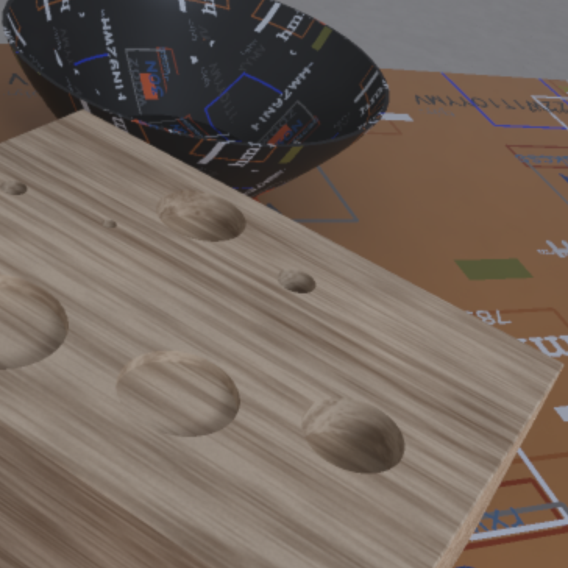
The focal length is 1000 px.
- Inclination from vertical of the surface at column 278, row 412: 90 degrees
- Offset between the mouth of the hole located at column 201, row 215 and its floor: 0.9 centimetres
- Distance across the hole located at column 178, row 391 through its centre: 2.7 centimetres
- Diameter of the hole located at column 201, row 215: 2.5 centimetres
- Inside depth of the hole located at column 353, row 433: 1.1 centimetres
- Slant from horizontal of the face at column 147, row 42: 51 degrees
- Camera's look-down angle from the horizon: 34 degrees
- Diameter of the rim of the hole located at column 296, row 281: 1.1 centimetres
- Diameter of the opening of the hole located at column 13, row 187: 0.7 centimetres
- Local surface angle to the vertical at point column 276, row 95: 41 degrees
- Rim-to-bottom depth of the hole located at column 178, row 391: 0.3 centimetres
